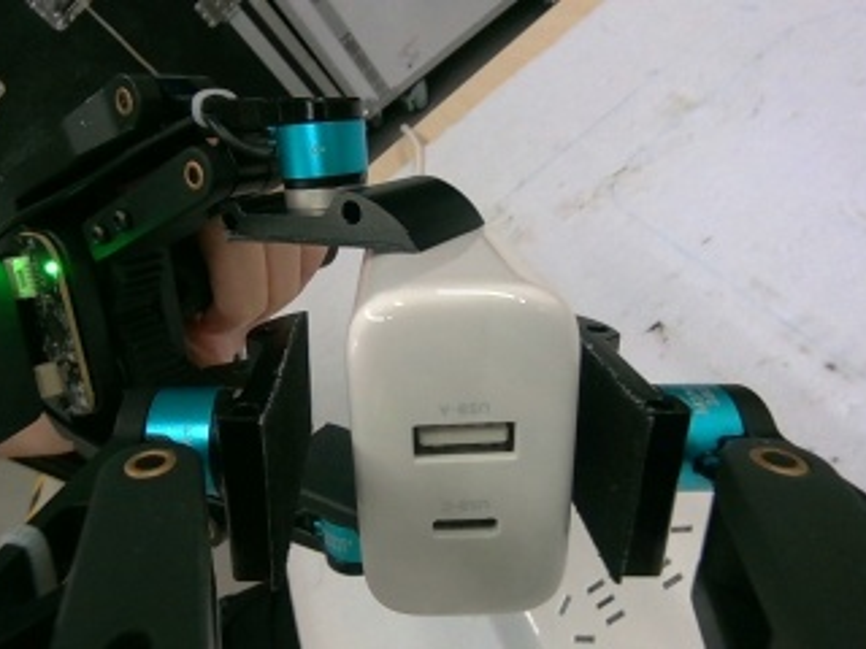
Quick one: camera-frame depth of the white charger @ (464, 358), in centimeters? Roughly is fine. 7 cm
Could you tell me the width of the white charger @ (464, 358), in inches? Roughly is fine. 1 in
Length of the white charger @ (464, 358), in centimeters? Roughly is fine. 6 cm
